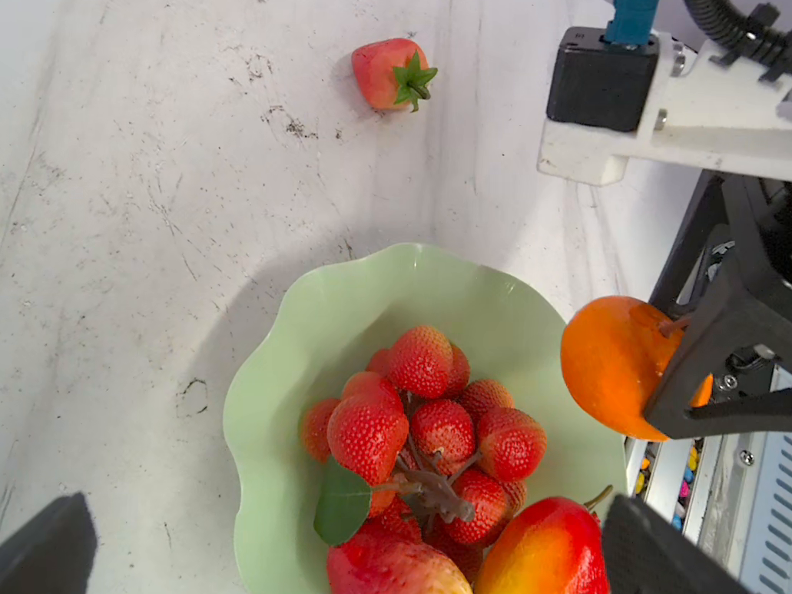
Q1. Suppose the round plastic orange near 619,349 and the strawberry near 389,64 trade spots. Would the round plastic orange near 619,349 then be the one farther right in the image?
A1. no

Q2. Is the round plastic orange near 619,349 farther from the right or left edge of the photo?
A2. left

Q3. With fake shallow focus locked on the nearest part of the scene, which of the round plastic orange near 619,349 or the strawberry near 389,64 would look crisper?
A3. the round plastic orange

Q4. Reading the photo row by row from the top, which of the strawberry near 389,64 or the round plastic orange near 619,349 would you reach first?
A4. the strawberry

